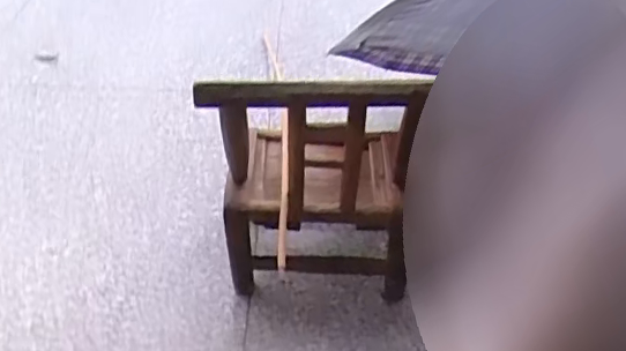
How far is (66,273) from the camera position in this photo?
1165 millimetres

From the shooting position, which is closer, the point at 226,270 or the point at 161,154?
the point at 226,270

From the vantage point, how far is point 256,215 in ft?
3.430

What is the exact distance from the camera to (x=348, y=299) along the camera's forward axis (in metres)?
1.136

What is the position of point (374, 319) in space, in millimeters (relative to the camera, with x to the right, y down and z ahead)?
(108, 250, 1120)

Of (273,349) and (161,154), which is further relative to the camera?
(161,154)

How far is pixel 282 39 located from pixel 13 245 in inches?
34.24

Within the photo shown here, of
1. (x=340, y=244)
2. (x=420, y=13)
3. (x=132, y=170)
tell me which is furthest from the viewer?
(x=132, y=170)

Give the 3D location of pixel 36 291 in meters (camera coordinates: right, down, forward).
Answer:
(-0.488, 0.205, 1.135)

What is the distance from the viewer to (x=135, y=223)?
126.9cm

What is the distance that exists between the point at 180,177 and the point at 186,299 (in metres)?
0.317

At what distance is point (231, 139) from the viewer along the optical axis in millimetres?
845

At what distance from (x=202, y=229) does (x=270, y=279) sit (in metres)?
0.180

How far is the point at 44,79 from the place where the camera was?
60.04 inches

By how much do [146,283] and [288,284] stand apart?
0.834 feet

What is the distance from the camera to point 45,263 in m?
1.184

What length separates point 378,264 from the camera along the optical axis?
109.4 cm

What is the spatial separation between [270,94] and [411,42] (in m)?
0.266

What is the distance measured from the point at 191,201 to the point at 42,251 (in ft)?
0.955

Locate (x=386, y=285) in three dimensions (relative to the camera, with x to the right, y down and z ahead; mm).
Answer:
(126, 189, 1101)

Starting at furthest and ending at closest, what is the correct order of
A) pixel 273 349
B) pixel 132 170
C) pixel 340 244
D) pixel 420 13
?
pixel 132 170, pixel 340 244, pixel 273 349, pixel 420 13

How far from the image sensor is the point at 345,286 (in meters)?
1.156

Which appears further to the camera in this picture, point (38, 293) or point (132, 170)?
point (132, 170)
